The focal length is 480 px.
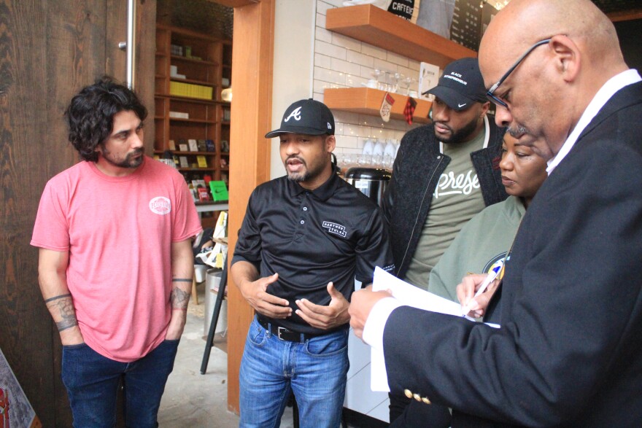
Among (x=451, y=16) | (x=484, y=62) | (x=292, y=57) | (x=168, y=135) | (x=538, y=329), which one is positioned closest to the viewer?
(x=538, y=329)

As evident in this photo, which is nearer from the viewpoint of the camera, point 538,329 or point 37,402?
point 538,329

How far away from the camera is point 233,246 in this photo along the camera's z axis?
3.26 m

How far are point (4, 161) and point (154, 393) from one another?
1200 millimetres

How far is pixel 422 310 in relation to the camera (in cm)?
91

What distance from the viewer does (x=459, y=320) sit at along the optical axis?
87cm

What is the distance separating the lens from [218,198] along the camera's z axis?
7.81 metres

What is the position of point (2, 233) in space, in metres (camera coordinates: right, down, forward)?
(-1.36, 0.08, 2.04)

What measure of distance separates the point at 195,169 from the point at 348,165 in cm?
557

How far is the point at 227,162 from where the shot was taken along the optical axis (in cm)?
948

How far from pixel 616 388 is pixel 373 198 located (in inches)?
93.0

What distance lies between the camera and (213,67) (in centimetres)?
925

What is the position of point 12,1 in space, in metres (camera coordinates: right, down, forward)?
(-1.27, -0.88, 1.96)

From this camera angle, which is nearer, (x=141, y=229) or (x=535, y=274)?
(x=535, y=274)

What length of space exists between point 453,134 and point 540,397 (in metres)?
1.60

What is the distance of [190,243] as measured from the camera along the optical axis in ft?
7.49

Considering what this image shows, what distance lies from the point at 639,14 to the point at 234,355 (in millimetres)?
6243

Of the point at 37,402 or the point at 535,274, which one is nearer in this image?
the point at 535,274

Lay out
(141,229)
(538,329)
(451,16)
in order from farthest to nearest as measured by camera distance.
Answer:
(451,16) > (141,229) > (538,329)

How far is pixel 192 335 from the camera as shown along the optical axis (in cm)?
473

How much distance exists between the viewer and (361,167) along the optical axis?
338cm

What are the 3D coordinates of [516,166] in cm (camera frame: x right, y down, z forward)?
(67, -16, 164)

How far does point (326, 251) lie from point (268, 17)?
174 cm
